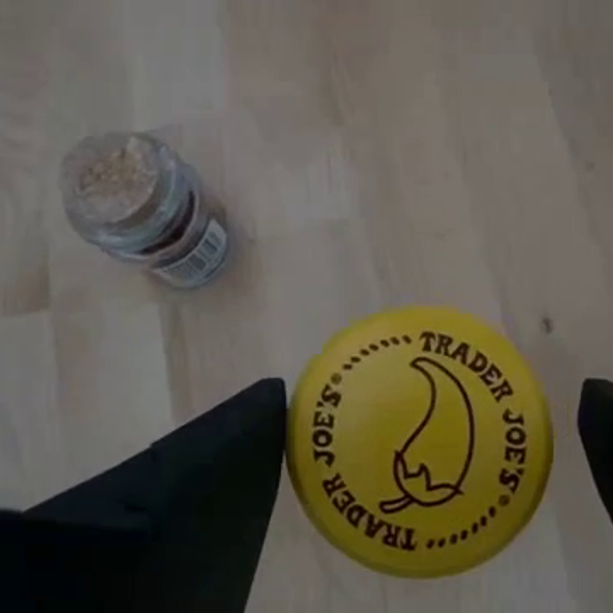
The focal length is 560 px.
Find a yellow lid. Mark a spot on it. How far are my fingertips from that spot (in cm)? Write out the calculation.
Where the fingertips would meet: at (434, 402), depth ≈ 10.9 cm
Yellow lid: at (419, 438), depth ≈ 8.8 cm
Forward = object depth - fingertip depth = 8.8 - 10.9 = -2.1 cm
Right of the fingertips ≈ -0.4 cm
Down from the fingertips ≈ 0.2 cm
Straight-line distance = √(forward² + right² + down²) = √((-2.1)² + (-0.4)² + 0.2²) = 2.1 cm
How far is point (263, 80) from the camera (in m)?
0.232
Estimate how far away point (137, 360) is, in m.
0.211
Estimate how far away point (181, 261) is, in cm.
19.0
